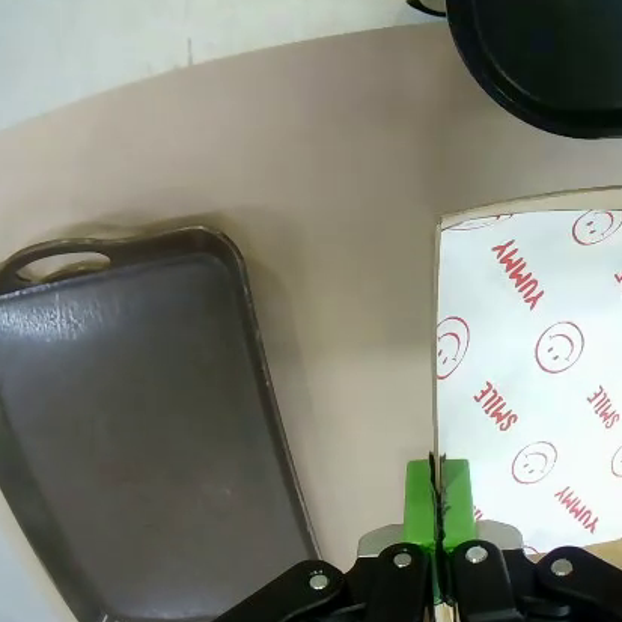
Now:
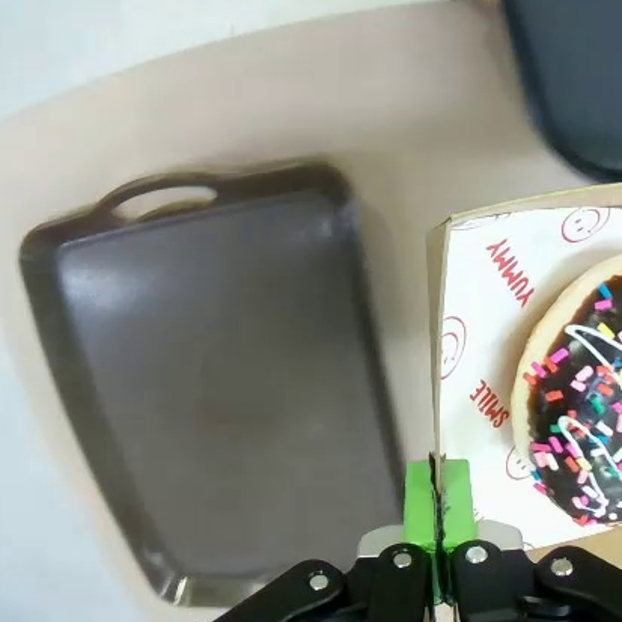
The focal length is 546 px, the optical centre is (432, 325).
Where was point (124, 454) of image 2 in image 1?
[49, 504]
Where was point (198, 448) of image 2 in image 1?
[115, 503]
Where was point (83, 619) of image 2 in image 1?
out of view
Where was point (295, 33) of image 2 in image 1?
[185, 85]
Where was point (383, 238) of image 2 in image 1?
[279, 303]
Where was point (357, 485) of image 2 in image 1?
[271, 546]
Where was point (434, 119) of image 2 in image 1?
[329, 175]
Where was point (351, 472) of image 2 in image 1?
[264, 533]
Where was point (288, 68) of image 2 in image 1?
[178, 123]
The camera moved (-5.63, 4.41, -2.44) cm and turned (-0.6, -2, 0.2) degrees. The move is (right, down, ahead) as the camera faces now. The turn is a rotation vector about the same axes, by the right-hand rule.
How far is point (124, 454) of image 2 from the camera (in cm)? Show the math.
Same point in image 1: (49, 504)
Lens distortion: too large to triangulate
Depth by eye ~ 43.2 cm
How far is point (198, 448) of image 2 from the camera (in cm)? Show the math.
Same point in image 1: (115, 503)
Lens distortion: too large to triangulate
Depth by eye ~ 43.2 cm
